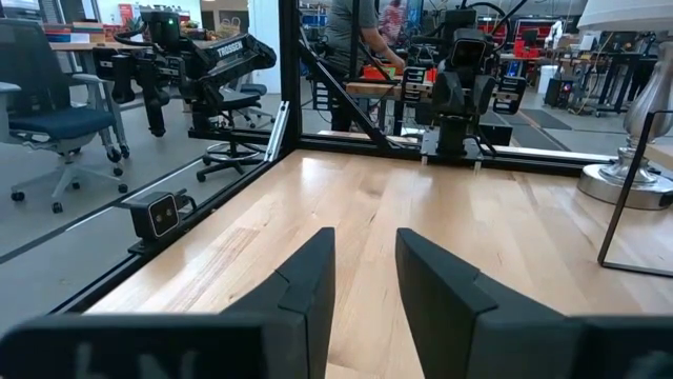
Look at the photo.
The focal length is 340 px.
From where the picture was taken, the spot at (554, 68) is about 191.2 in away.
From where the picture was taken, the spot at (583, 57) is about 181.2 in away.
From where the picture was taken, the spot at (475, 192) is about 23.4 in away.
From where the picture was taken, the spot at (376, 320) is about 12.5 in away.
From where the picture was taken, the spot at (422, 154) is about 28.4 in away.
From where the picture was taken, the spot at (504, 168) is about 27.8 in away.
